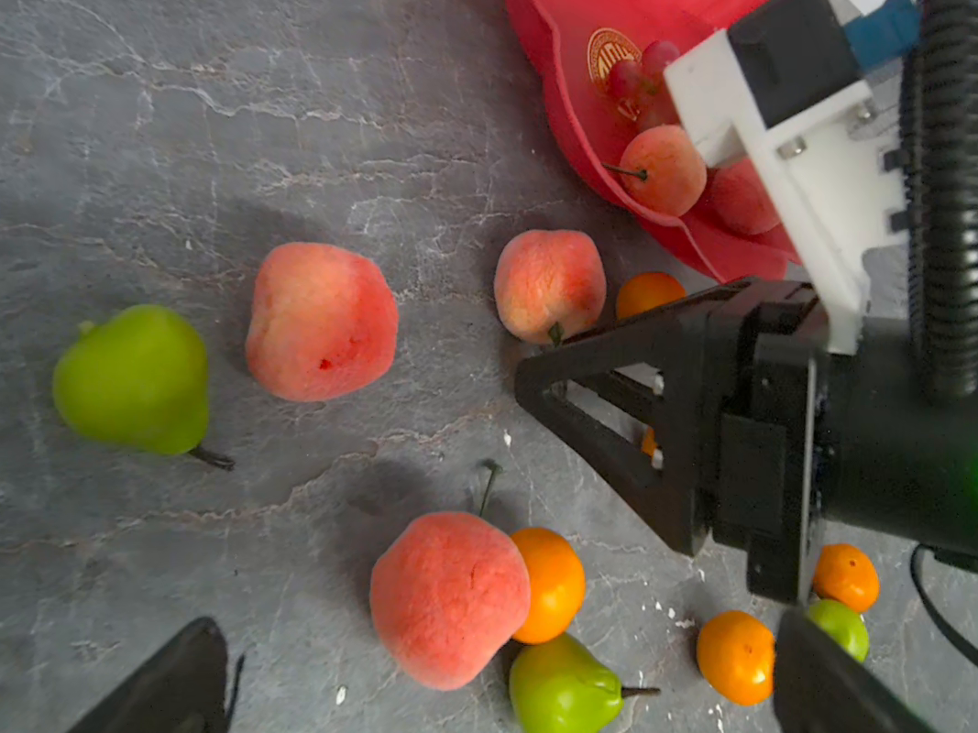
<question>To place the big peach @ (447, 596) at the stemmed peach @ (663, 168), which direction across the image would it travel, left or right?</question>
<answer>right</answer>
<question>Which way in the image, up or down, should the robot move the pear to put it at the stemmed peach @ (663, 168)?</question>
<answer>up</answer>
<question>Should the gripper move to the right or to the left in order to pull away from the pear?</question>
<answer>left</answer>
